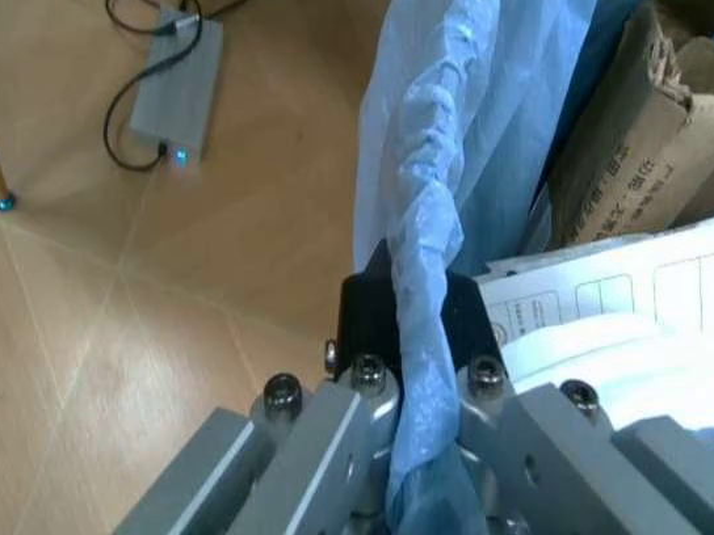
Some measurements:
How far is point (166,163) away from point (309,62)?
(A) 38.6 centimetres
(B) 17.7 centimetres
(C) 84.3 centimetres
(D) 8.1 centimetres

(A) 38.6 centimetres

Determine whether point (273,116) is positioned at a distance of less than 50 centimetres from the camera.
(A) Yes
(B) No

(B) No

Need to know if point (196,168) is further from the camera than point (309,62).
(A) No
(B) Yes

(A) No

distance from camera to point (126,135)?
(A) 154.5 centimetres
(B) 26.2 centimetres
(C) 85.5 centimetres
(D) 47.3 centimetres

(C) 85.5 centimetres

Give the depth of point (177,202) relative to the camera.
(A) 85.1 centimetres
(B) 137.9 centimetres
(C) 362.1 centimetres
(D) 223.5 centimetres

(A) 85.1 centimetres

